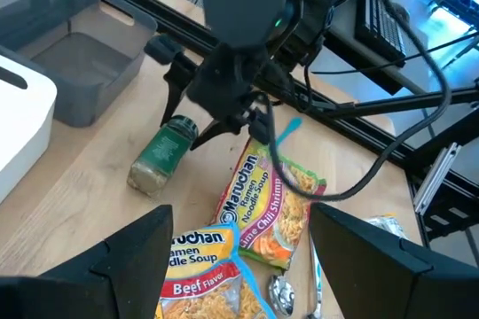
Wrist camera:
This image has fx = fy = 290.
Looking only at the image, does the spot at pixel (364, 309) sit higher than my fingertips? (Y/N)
N.
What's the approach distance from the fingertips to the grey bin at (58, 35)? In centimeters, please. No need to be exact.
37 cm.
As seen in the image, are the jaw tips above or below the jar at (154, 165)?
Below.
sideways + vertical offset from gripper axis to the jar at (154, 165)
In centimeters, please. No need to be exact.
Left 8 cm, then down 6 cm.
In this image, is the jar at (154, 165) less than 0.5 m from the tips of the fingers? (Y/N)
Y.
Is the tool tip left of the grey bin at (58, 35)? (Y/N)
N.
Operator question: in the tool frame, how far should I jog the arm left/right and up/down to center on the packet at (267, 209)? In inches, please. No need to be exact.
Right 2 in, then down 5 in.
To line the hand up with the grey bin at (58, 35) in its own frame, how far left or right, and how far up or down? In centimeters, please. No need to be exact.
Left 24 cm, then up 9 cm.
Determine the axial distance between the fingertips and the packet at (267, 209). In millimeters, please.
211 mm.
